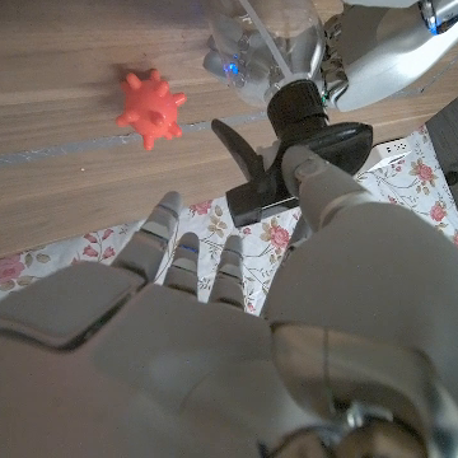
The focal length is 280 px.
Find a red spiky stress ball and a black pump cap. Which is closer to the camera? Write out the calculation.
Red spiky stress ball: pixel (150, 103), depth: about 26.3 cm
Black pump cap: pixel (297, 106), depth: about 18.7 cm
Depths: 18.7 < 26.3
Answer: black pump cap
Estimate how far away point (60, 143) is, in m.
0.315
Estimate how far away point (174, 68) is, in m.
0.290
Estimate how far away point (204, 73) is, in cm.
31.3
